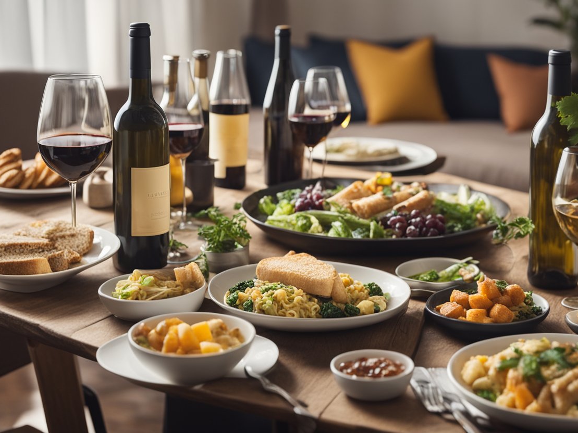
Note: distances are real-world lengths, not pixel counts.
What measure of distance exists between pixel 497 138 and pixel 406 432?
3.58m

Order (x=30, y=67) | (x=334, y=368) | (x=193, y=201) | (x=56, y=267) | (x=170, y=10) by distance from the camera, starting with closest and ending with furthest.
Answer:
1. (x=334, y=368)
2. (x=56, y=267)
3. (x=193, y=201)
4. (x=30, y=67)
5. (x=170, y=10)

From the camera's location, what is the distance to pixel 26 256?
1266 mm

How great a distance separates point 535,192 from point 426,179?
881mm

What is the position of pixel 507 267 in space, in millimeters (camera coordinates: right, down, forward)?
(439, 103, 1421)

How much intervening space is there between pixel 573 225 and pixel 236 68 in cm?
111

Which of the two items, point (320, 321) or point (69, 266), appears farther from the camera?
point (69, 266)

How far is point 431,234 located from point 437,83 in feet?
11.3

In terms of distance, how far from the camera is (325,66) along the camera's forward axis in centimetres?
462

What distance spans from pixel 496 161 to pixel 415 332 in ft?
9.48

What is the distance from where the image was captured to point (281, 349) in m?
1.04

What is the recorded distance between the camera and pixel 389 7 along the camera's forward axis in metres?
5.61

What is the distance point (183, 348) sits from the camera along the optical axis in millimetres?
905

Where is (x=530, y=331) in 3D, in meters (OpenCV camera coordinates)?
(0.37, 0.18, 1.08)

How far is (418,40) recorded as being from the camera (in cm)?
475

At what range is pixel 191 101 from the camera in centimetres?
156

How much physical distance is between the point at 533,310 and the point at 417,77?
3640 mm

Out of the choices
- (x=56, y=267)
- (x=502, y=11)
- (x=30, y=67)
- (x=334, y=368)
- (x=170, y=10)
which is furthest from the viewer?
(x=502, y=11)

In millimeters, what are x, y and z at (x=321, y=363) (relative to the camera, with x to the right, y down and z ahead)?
(46, 208, 999)

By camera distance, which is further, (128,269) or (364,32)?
(364,32)

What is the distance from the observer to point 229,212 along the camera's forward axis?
179cm

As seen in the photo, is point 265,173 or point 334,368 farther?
point 265,173

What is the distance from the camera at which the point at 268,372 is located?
37.5 inches
